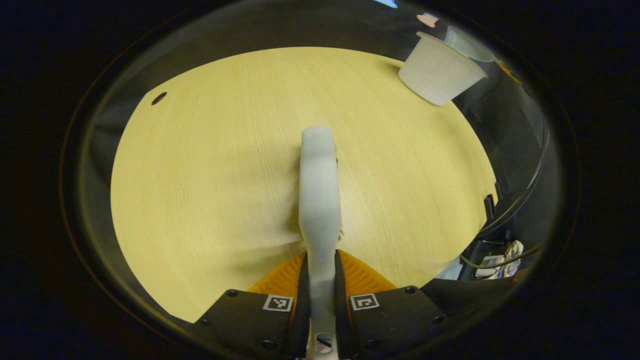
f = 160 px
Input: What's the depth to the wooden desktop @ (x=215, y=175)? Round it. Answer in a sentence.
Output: The depth at the wooden desktop @ (x=215, y=175) is 6 inches.
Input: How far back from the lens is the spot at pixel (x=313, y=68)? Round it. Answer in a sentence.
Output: The z-distance from the camera to the spot at pixel (x=313, y=68) is 9 inches.
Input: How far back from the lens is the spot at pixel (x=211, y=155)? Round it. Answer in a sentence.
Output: Relative to the camera, the spot at pixel (x=211, y=155) sits at a depth of 6 inches.
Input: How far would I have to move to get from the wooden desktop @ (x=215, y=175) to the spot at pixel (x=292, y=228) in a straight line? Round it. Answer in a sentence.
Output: The real-world distance between the wooden desktop @ (x=215, y=175) and the spot at pixel (x=292, y=228) is approximately 4 inches.
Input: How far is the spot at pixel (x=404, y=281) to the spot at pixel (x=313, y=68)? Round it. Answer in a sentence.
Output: The distance of the spot at pixel (x=404, y=281) from the spot at pixel (x=313, y=68) is about 17 inches.
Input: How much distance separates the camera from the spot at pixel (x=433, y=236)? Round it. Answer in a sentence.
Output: The distance from the camera to the spot at pixel (x=433, y=236) is 7 inches.
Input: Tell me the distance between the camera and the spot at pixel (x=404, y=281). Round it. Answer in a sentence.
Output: The image puts the spot at pixel (x=404, y=281) at a depth of 6 inches.
